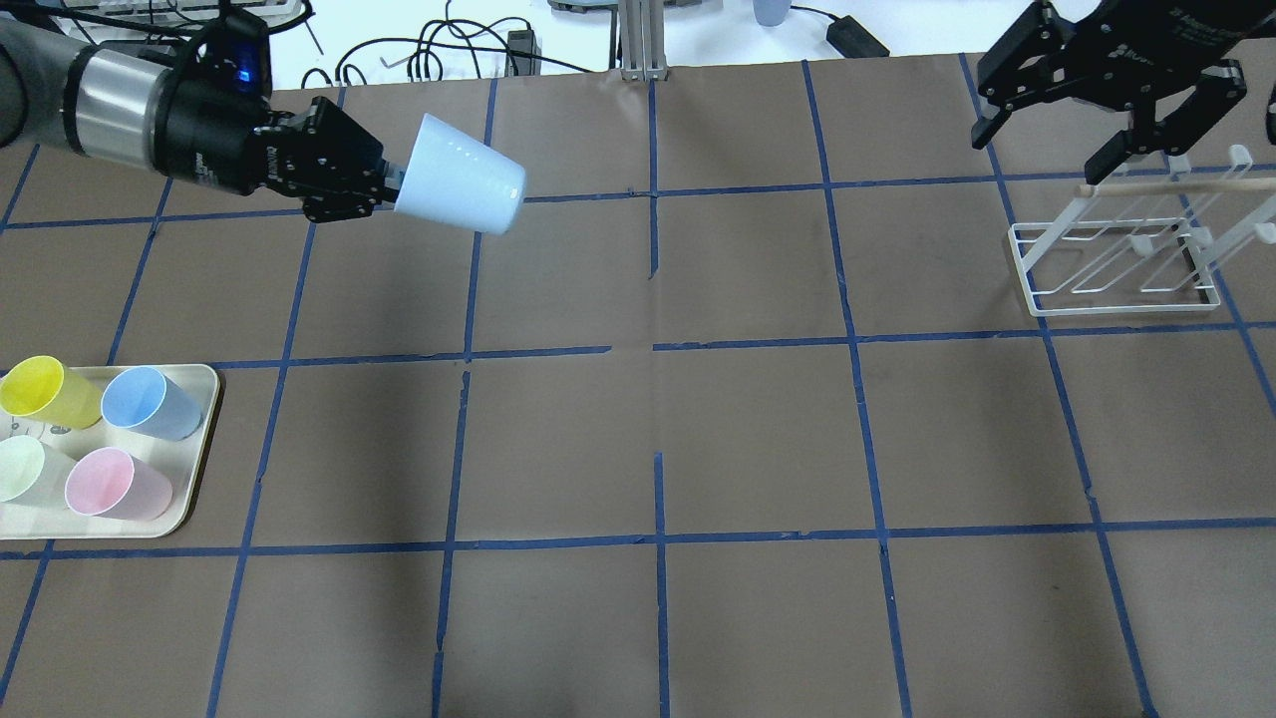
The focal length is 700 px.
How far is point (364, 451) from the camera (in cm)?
84.9
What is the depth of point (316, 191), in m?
0.531
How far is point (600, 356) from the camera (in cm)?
88.6
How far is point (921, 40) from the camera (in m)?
1.174
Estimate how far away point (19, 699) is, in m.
0.748
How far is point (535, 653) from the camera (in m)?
0.742
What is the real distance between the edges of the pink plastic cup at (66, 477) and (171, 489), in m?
0.101
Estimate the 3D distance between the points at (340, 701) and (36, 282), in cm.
75.8
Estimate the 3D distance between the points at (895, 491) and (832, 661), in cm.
20.1
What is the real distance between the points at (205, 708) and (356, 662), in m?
0.163
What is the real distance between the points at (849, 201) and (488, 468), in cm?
59.3
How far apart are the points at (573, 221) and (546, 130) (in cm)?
17.3
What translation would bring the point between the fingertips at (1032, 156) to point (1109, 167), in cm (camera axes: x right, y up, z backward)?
4.4, -1.4, 2.0
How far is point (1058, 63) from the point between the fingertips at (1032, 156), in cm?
7.3
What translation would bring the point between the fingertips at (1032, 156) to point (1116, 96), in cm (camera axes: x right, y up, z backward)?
1.6, 1.8, 7.0
